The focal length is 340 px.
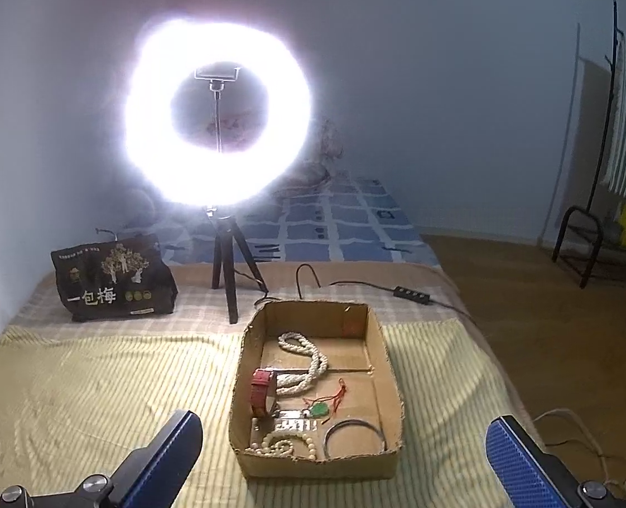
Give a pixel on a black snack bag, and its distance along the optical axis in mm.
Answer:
(112, 280), 552 mm

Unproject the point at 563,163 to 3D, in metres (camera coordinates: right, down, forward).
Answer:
(1.545, -0.656, 1.701)

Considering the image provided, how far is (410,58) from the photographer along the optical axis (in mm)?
1542

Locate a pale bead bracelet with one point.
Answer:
(277, 444)

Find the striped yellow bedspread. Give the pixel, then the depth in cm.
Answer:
(87, 405), 37.7 cm

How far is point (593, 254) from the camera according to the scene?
1.343m

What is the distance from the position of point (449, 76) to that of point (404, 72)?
24.9 cm

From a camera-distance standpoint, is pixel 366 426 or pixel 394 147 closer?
pixel 366 426

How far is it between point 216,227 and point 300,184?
794 millimetres

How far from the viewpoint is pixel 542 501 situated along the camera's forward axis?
0.176 ft

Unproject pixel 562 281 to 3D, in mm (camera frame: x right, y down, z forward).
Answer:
(1326, 92, 1482)

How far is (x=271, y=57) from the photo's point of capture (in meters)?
0.443

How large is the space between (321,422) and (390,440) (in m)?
0.087

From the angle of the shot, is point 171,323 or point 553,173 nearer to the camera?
point 171,323

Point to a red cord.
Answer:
(342,390)

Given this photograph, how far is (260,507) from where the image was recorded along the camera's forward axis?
0.271m

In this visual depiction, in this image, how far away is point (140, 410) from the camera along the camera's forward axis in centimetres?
37.9

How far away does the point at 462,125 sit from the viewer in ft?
5.531

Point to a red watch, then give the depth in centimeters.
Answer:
(262,388), 35.8 centimeters

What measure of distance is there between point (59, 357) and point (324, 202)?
102.6 cm

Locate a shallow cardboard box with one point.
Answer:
(384, 367)

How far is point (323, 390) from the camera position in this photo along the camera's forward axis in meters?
0.421

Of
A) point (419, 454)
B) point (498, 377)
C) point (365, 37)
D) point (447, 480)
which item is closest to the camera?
point (447, 480)
